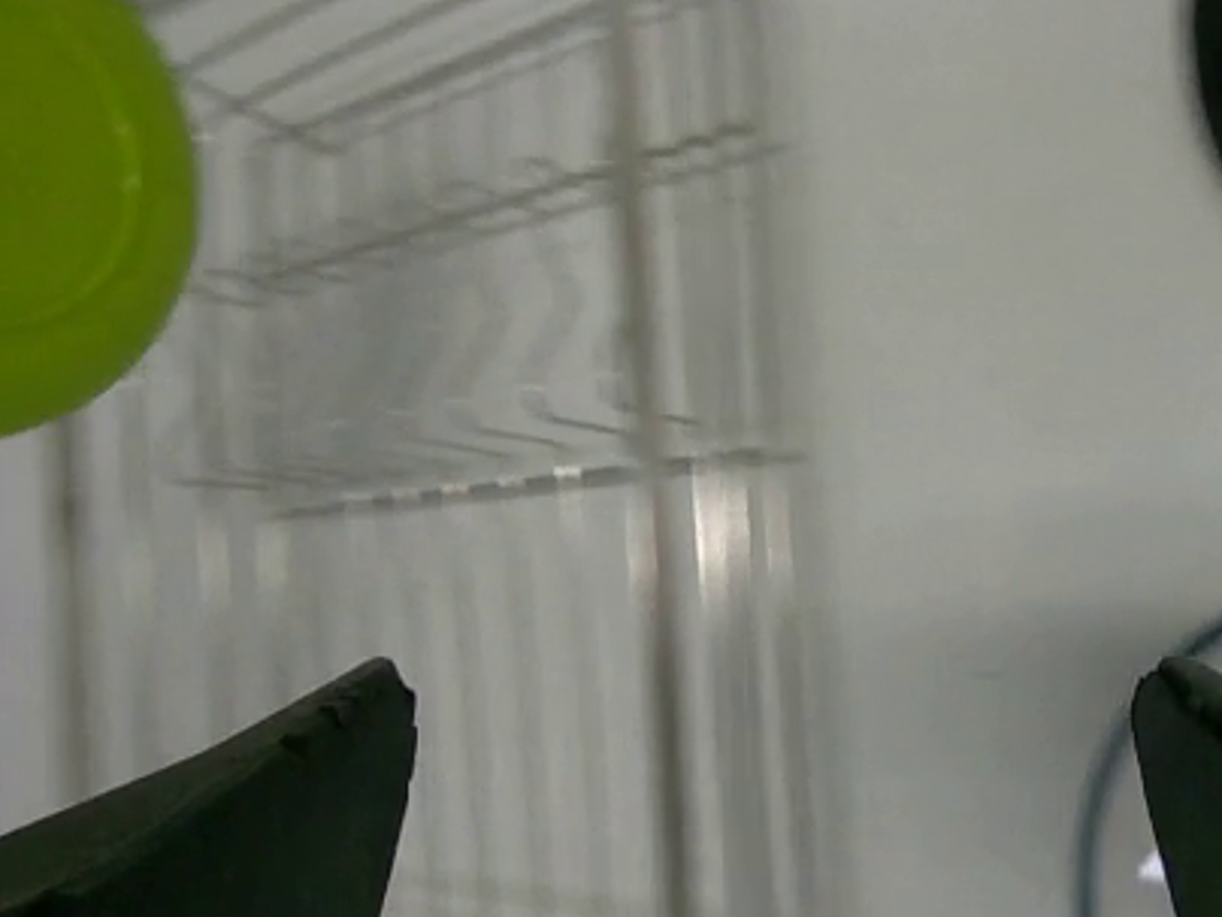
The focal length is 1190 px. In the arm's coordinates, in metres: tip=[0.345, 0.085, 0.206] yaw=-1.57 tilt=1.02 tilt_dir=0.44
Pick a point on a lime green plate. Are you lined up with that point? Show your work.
Lime green plate: pixel (1, 228)
Where the gripper would land if lowered vertically: (1206, 605)
Offset right in the picture ≈ -0.235 m
Offset up in the picture ≈ 0.097 m
Picture right, in the arm's axes = (cos(yaw), sin(yaw)) = (cos(-1.57), sin(-1.57)) = (0.001, -1.000)
Picture up, in the arm's axes = (-sin(yaw), cos(yaw)) = (1.000, 0.001)
Move = offset right × picture right + offset up × picture up = -0.235 × (0.001, -1.000) + 0.097 × (1.000, 0.001) = (0.097, 0.235) m
New position = tip + move = (0.345, 0.085) + (0.097, 0.235) = (0.442, 0.320) m
Length of the move = √(0.097² + 0.235²) = 0.254 m
Lined up (within 0.02 m)? 0.254 ≥ 0.02, so no
